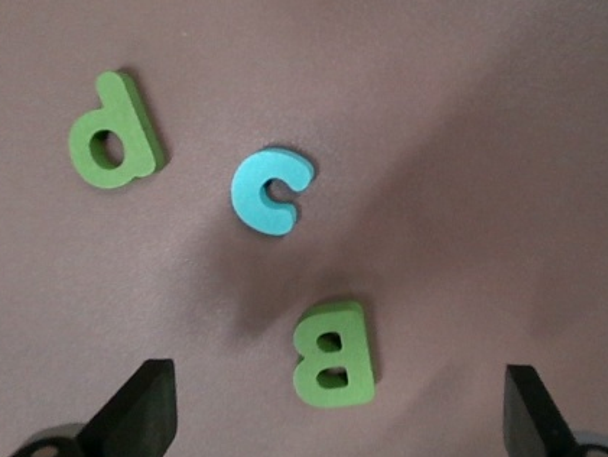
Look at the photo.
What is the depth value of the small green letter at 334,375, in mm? 179 millimeters
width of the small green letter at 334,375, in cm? 2.1 centimeters
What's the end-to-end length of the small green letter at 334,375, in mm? 33 millimeters
